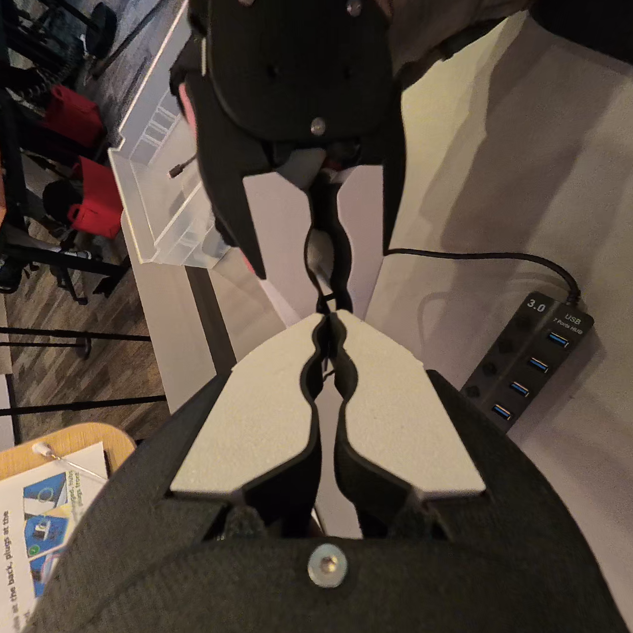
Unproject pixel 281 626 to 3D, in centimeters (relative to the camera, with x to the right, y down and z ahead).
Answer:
(-0.5, 4.2, 4.0)

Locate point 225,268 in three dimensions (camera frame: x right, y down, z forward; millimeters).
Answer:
(-130, -66, 484)

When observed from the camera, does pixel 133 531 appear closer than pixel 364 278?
Yes

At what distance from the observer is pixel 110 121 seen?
2819 millimetres

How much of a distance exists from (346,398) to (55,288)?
411.8 centimetres

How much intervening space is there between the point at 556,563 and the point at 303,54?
160mm

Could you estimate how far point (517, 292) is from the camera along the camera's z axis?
10.18 inches

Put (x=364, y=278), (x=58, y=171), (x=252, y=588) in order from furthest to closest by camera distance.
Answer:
(x=58, y=171) > (x=364, y=278) > (x=252, y=588)

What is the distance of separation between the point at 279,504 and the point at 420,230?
296 mm

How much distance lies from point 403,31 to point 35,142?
10.767 feet

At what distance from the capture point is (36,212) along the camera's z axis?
2.55 metres

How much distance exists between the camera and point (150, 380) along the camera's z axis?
2.12 meters

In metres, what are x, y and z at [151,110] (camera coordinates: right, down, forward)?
(-0.225, -0.280, 0.481)

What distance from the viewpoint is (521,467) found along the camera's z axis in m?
0.06

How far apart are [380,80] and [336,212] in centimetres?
5.3

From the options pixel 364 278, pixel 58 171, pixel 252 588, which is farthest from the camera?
pixel 58 171

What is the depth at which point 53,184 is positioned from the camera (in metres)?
2.35

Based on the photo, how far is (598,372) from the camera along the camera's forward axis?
221 mm

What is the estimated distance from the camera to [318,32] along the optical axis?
0.12m

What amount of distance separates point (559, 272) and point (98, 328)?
3.08 meters

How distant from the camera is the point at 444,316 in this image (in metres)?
0.29
